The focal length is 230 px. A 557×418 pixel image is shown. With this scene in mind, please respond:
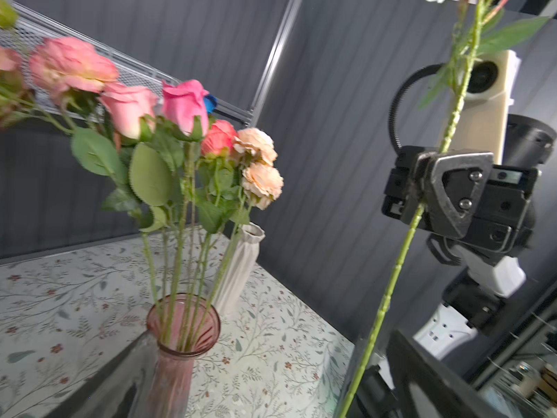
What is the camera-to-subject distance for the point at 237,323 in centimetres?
62.8

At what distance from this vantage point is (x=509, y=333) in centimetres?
62.5

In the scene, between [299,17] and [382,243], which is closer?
[382,243]

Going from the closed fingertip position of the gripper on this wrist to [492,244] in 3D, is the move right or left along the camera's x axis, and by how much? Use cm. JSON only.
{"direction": "right", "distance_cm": 16.6}

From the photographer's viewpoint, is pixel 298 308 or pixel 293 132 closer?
pixel 298 308

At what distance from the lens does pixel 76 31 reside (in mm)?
421

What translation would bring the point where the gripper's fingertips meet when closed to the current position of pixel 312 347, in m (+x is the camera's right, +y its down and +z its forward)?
(0.099, 0.321, 0.583)

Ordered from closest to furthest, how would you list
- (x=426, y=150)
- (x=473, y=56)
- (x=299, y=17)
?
(x=473, y=56) → (x=426, y=150) → (x=299, y=17)

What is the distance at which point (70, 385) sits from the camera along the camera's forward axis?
14.63 inches

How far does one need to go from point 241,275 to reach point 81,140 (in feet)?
1.450

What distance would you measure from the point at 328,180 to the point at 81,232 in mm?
755

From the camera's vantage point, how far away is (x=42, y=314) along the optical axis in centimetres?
43.7

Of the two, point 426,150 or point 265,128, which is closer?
point 426,150

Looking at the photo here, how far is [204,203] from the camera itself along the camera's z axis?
1.158 feet

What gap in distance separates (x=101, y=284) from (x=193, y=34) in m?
0.630

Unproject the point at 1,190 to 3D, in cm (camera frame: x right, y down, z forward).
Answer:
(-56.1, -3.5, 45.7)

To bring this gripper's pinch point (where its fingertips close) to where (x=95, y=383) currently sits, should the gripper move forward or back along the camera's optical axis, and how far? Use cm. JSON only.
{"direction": "back", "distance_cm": 2.9}

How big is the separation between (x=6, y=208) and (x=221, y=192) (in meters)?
0.489

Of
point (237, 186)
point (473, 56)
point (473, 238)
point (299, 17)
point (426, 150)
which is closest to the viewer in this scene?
point (473, 56)

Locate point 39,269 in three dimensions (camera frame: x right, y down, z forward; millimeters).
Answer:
(-536, 126, 508)

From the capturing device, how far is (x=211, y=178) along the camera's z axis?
385mm

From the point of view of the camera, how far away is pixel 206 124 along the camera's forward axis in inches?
10.46

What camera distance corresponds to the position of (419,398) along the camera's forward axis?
79 millimetres

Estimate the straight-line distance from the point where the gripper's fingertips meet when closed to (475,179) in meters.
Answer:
0.193

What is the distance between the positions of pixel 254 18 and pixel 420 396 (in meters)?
0.912

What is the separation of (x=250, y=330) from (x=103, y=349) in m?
0.328

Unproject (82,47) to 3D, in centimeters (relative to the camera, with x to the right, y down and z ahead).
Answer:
(-19.2, -14.8, 22.3)
